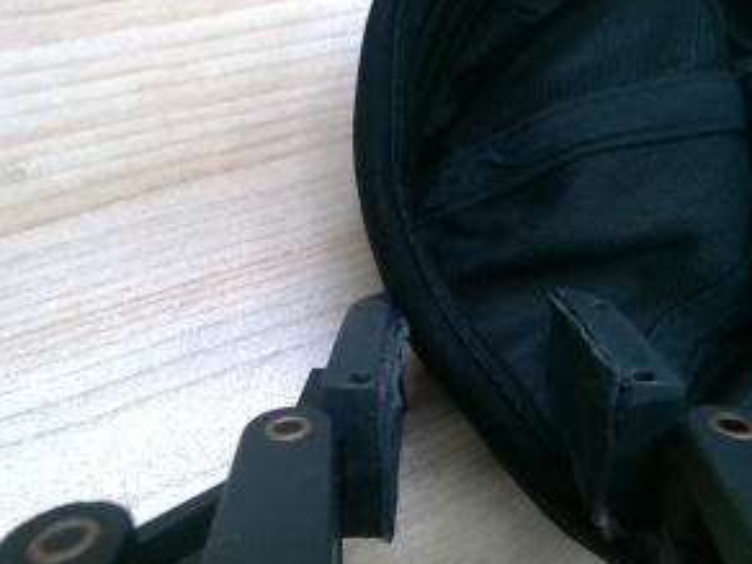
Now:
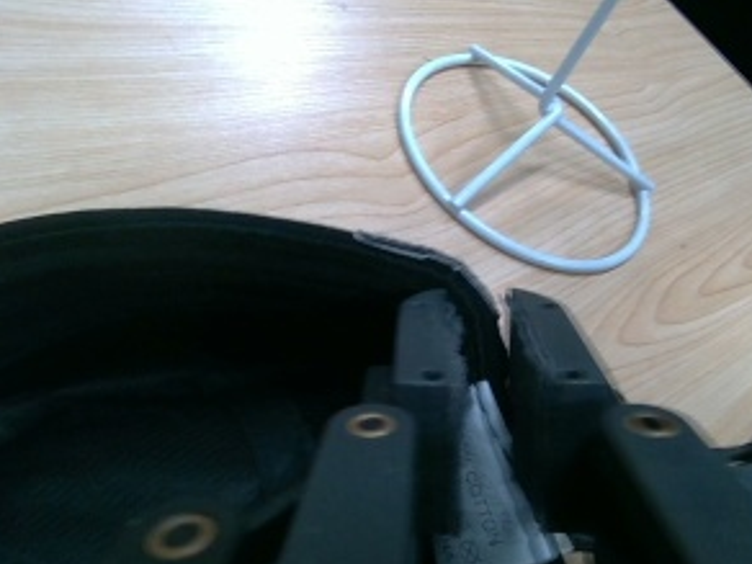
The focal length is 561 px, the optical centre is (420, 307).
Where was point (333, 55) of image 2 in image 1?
out of view
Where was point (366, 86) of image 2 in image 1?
out of view
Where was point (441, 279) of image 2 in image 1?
moved
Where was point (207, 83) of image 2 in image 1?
out of view
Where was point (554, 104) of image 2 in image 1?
out of view
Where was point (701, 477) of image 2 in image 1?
on the gripper
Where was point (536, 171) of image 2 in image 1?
out of view
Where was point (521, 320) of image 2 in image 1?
on the gripper
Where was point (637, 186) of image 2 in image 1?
out of view
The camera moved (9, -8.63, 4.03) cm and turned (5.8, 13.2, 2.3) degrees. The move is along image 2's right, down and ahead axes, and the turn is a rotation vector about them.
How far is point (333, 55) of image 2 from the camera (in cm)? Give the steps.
Match in image 1: out of view, so can't triangulate
Depth ≈ 25.7 cm
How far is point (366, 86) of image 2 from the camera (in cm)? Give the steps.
Match in image 1: out of view, so can't triangulate
Depth ≈ 25.5 cm
